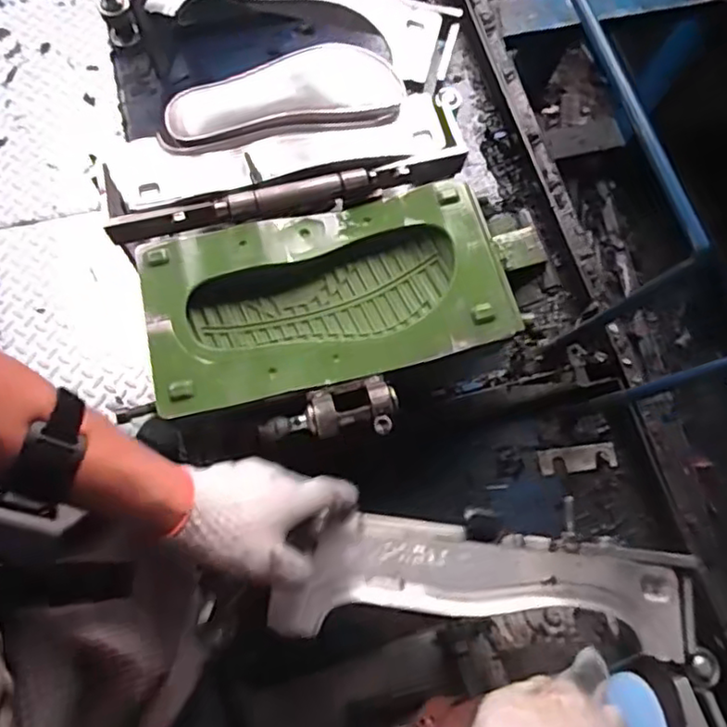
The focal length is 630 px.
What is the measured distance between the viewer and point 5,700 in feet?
1.210

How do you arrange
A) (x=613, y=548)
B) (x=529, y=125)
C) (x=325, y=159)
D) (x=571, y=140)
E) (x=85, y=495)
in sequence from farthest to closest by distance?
(x=571, y=140)
(x=529, y=125)
(x=325, y=159)
(x=613, y=548)
(x=85, y=495)

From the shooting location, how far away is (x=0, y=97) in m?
1.761

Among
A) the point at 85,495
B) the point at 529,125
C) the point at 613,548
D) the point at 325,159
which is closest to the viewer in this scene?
the point at 85,495

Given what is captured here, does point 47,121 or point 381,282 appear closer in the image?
point 381,282

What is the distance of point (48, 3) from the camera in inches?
74.02

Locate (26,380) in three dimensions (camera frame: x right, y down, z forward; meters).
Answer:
(-0.216, 0.009, 0.402)

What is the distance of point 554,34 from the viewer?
1.064 metres

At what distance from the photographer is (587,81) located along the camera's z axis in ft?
5.867

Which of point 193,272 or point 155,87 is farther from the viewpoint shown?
point 155,87

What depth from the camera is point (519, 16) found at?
3.451ft

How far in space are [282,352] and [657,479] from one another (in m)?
0.452

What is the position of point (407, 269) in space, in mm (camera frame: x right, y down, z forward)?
(44, -98, 637)

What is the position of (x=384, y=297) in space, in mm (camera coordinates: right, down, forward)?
(21, -69, 639)

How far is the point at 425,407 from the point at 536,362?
0.145 m

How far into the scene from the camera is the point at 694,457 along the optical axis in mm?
1522

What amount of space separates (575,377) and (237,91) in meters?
0.499

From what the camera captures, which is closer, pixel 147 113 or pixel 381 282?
pixel 381 282

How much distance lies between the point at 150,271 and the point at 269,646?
396 millimetres

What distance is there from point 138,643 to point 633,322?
4.430 feet

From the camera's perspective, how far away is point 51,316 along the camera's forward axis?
154.5 cm

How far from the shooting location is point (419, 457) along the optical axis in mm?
751

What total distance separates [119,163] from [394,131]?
128.8 cm
